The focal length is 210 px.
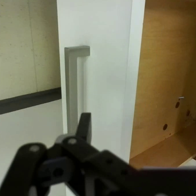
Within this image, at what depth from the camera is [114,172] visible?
0.277ft

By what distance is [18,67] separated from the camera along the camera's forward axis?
109.4 cm

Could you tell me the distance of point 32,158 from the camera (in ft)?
0.333

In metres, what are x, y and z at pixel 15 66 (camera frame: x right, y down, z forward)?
(-0.413, -0.158, 1.087)

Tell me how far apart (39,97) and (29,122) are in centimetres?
22.3

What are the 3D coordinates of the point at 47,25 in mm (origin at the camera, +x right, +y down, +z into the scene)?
(-261, -377, 1105)

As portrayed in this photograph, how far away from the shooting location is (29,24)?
1.055 meters

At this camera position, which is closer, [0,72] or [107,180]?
[107,180]

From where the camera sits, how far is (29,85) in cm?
116.2

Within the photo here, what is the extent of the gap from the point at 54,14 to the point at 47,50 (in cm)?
18.8

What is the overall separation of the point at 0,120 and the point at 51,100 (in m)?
0.275

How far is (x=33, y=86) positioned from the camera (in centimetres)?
117.9

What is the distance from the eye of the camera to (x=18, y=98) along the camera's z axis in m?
1.133

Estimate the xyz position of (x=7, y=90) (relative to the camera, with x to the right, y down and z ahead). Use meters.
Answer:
(-0.459, -0.036, 1.100)

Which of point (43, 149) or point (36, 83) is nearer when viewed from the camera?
point (43, 149)

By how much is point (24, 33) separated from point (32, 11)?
0.376 feet

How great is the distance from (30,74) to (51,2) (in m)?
0.386

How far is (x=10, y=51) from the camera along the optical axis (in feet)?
3.433

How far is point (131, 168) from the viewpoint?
0.087 meters

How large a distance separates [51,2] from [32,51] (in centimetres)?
26.1

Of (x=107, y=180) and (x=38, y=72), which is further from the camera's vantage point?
(x=38, y=72)

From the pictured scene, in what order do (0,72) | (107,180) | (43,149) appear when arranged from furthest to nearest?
(0,72) > (43,149) > (107,180)

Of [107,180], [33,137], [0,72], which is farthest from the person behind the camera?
[0,72]
